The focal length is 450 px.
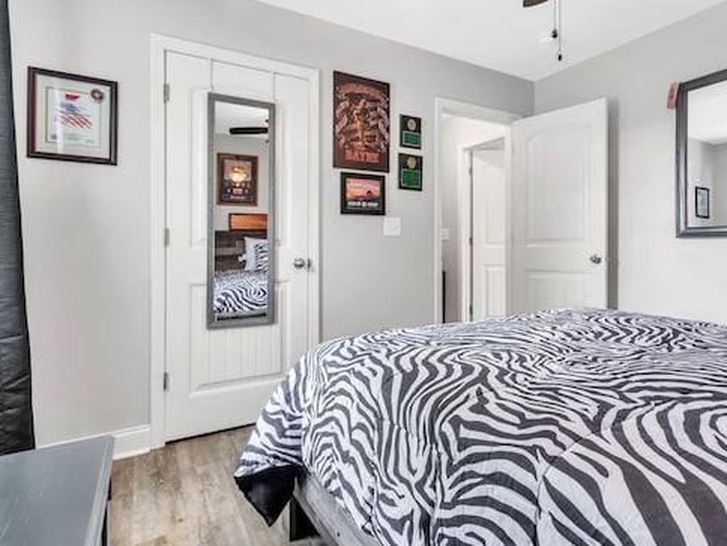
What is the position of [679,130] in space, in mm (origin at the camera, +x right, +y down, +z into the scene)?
(1935, -873, 2545)

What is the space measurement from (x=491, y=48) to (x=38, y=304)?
3045mm

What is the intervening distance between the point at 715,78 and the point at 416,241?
6.61 feet

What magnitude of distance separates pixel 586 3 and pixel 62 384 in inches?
133

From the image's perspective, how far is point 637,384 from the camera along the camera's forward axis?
891 mm

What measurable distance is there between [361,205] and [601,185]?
5.35 feet

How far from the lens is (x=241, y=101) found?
2.55 meters

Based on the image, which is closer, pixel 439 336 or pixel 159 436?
pixel 439 336

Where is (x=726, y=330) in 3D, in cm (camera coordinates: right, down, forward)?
(128, 20, 148)

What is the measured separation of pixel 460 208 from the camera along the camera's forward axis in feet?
14.9

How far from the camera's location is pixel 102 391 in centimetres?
233

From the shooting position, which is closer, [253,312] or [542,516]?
[542,516]

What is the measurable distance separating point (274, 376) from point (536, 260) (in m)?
2.09

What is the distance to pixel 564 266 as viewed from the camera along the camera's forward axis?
3.15 metres

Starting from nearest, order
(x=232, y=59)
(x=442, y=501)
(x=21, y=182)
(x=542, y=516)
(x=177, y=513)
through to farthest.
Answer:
1. (x=542, y=516)
2. (x=442, y=501)
3. (x=177, y=513)
4. (x=21, y=182)
5. (x=232, y=59)

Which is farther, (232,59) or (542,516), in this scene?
(232,59)

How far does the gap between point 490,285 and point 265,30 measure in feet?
9.75

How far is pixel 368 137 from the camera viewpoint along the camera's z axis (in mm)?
2914

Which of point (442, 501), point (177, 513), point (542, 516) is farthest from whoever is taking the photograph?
point (177, 513)

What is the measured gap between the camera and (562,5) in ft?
7.98

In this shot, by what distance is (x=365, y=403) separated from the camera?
3.63 feet

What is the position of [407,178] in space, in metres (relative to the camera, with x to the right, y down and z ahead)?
(0.32, -0.66, 3.07)

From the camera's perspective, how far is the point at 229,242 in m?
2.54
